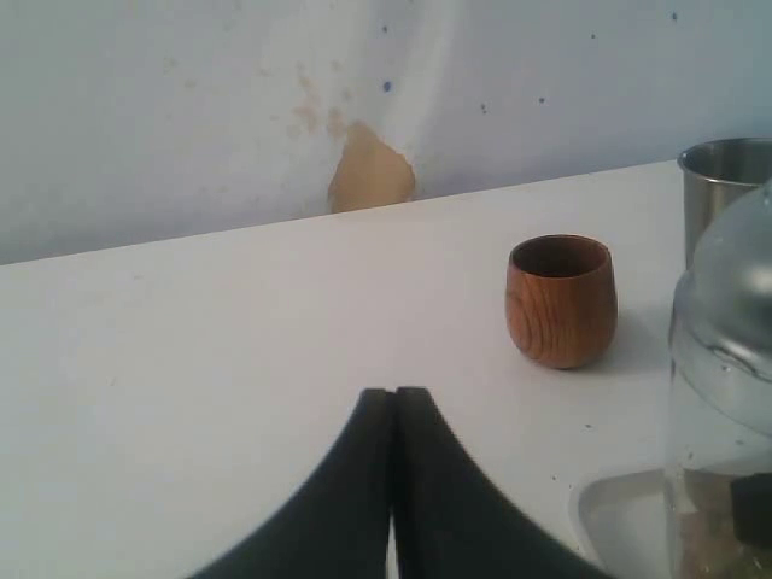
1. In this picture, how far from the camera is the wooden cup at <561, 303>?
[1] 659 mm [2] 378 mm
[2] 378 mm
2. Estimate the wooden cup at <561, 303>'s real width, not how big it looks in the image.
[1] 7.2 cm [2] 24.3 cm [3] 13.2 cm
[1] 7.2 cm
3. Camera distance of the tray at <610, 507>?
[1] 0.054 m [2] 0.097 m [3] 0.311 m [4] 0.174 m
[3] 0.311 m
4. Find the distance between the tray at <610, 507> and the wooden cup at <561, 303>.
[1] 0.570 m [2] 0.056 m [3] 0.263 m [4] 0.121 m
[4] 0.121 m
